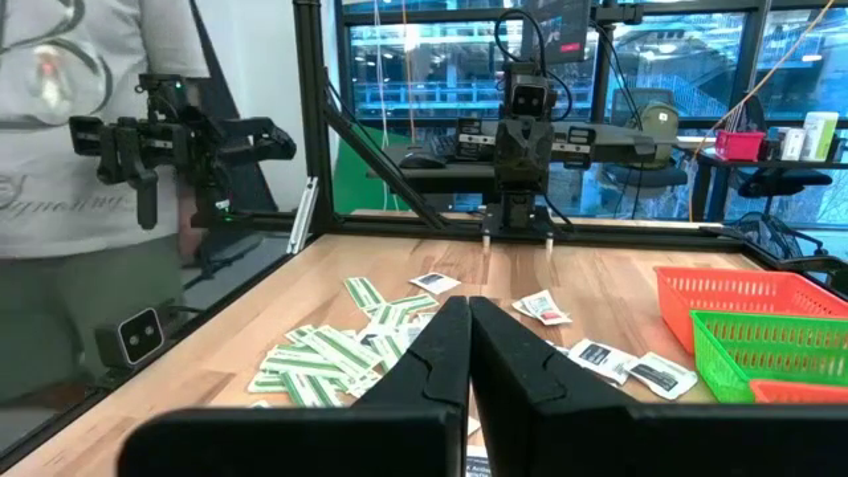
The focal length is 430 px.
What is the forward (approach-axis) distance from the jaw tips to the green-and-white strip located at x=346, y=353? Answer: Approximately 0.260 metres.
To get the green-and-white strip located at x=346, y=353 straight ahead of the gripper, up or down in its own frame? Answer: Down.
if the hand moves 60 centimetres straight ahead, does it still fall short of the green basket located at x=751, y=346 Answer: No.
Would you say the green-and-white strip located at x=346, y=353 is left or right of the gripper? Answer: Left.
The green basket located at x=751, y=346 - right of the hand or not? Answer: Yes.
